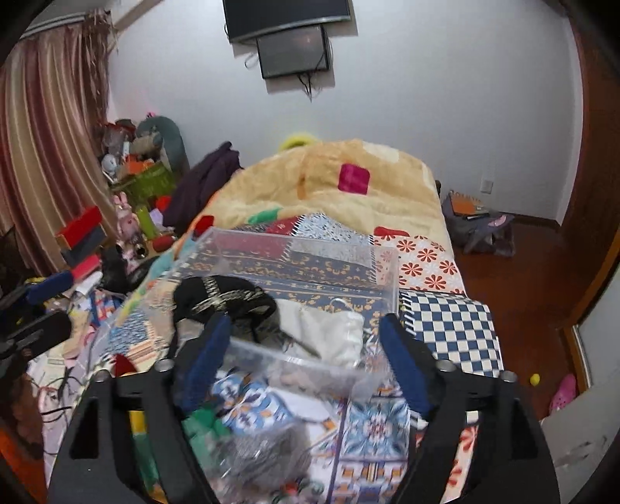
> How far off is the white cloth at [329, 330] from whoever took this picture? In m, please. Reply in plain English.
The white cloth at [329, 330] is at a depth of 0.219 m.
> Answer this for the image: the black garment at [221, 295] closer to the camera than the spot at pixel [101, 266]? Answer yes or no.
Yes
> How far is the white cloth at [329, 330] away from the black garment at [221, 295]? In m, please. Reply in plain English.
The segment joining the white cloth at [329, 330] and the black garment at [221, 295] has a length of 0.105 m.
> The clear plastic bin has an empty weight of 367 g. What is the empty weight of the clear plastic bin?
The clear plastic bin weighs 367 g when empty.
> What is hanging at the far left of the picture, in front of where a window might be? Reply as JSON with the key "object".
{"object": "striped curtain"}
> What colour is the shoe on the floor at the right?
The shoe on the floor is pink.
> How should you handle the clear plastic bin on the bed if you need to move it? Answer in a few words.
Grip its rim and keep it level.
